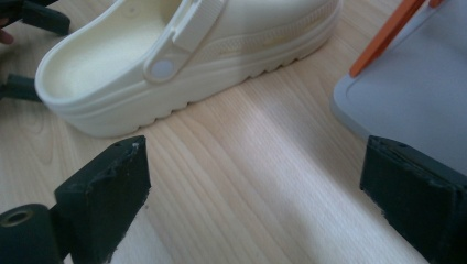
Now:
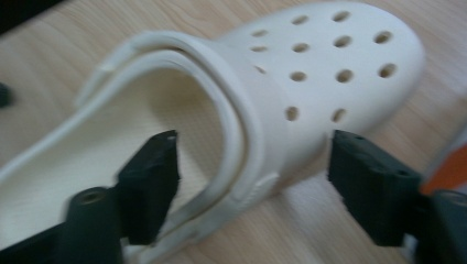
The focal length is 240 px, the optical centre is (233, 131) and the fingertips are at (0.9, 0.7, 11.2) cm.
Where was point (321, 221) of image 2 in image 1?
[279, 99]
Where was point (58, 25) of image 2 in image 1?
out of view
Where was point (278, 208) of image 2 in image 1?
[248, 90]
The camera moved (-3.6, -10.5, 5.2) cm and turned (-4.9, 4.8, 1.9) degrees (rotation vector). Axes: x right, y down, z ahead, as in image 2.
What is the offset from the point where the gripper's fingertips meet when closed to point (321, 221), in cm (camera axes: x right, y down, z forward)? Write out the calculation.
Match in image 1: (279, 99)
Lens distortion: small
With the camera's turn undone = (279, 99) rotated by (4.9, -4.8, -1.9) degrees = (258, 77)
Shift in y = 77 - 221 = -144 px
Pixels from centre = 77 - 131 = -54 px
Depth = (focal length * move down - pixels from centre * move ahead) / shift = (240 * (-10.5) - (-54) * 5.2) / (-144) = (-2520 - (-280.8)) / (-144) = -2239.2 / (-144) = 15.5 cm
Right of the camera = (x - centre x) * depth / focal length = (321 - 233) * 15.5 / 240 = 5.7 cm
Down from the camera = (y - centre y) * depth / focal length = (221 - 131) * 15.5 / 240 = 5.8 cm
Offset = (right, down, depth) - fingertips = (5.7, 5.8, 15.5) - (0.9, 0.7, 11.2) = (4.8, 5.1, 4.3) cm
Between the fingers? no
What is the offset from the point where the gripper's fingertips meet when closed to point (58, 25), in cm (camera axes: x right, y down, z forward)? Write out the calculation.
Match in image 1: out of view, so can't triangulate
Depth by eye ~ 22.3 cm
Right of the camera ~ -16.4 cm
Down from the camera ~ -10.0 cm
Offset = (right, down, depth) - fingertips = (-16.4, -10.0, 22.3) - (0.9, 0.7, 11.2) = (-17.3, -10.7, 11.1) cm
Between the fingers? no
